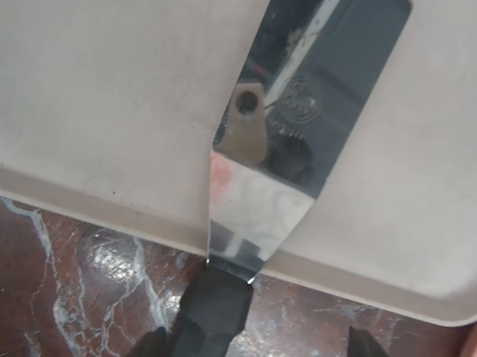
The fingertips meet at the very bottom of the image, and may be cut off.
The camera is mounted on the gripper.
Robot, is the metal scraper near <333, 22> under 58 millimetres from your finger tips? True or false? False
